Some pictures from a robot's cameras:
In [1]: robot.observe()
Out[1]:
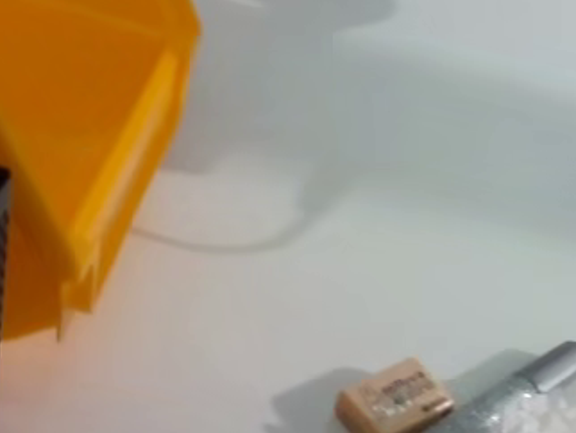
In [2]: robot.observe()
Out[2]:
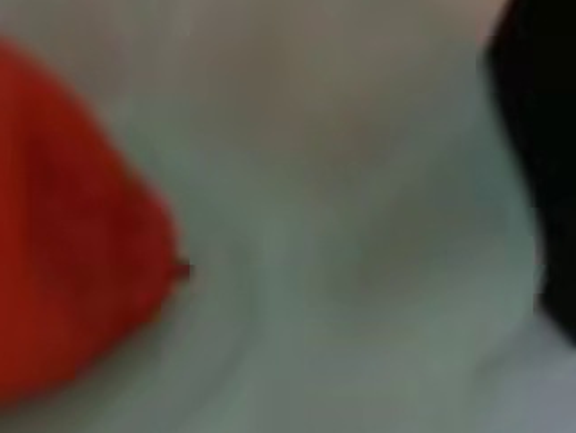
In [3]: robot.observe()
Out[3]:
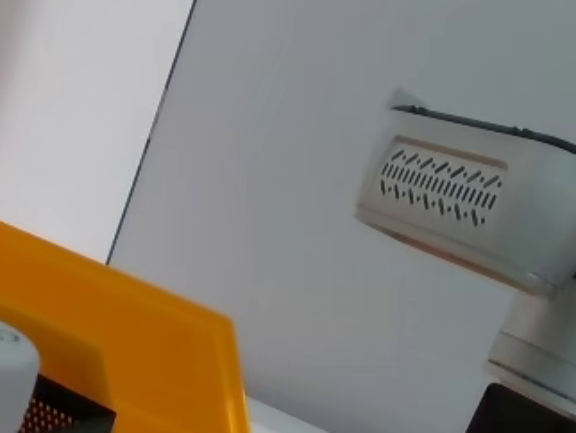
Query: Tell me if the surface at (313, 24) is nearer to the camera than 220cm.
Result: yes
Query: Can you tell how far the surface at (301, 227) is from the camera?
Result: around 88.7cm
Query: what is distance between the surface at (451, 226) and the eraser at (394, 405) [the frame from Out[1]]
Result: around 11.7cm
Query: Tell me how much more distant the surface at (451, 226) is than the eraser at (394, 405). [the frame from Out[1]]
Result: around 9.8cm
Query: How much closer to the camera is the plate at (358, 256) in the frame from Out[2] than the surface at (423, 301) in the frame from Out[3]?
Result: 57.0cm
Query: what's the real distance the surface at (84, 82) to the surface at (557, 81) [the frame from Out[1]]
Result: around 26.4cm
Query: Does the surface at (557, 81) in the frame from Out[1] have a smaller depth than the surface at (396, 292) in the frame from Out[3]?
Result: yes
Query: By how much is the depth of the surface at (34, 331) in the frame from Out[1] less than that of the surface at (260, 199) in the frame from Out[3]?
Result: 58.0cm
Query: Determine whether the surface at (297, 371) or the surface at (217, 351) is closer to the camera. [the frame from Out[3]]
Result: the surface at (217, 351)
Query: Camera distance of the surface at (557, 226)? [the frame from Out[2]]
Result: around 29.2cm
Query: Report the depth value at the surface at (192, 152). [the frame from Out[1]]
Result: around 43.9cm
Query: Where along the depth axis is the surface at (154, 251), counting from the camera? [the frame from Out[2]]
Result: around 26.4cm
